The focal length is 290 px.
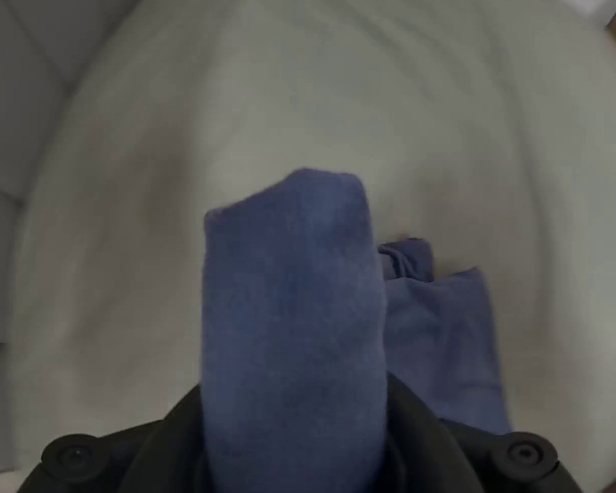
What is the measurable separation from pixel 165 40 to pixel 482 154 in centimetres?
41.1

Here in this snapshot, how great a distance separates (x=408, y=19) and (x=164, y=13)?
1.231 ft

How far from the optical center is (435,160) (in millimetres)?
229

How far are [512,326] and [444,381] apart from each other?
7.2cm

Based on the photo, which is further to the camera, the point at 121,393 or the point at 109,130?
the point at 109,130

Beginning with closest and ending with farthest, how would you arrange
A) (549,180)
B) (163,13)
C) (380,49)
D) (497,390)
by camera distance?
(497,390), (549,180), (380,49), (163,13)

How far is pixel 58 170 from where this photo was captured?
23.3cm

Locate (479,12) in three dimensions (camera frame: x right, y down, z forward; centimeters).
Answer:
(30.4, -39.5, 32.4)

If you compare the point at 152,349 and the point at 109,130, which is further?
the point at 109,130

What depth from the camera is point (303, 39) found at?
277 millimetres

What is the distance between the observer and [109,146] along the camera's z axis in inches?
9.38

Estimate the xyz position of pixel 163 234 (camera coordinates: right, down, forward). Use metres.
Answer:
(-0.117, -0.008, 0.215)

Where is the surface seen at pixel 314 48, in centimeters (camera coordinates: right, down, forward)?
(0.9, -22.2, 27.1)

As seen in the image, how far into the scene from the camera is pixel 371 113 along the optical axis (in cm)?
24.2

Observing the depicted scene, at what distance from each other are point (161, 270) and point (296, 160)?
0.462 feet

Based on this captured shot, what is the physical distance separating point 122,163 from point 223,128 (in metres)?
0.107

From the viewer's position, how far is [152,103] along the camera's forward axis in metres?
0.251

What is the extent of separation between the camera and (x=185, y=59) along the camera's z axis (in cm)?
27.1

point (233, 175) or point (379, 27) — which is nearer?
point (233, 175)

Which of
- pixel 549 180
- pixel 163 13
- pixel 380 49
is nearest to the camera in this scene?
pixel 549 180

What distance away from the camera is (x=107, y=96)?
25.9 cm

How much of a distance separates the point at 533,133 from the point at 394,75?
0.174m

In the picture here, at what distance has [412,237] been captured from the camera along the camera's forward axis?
0.690 ft
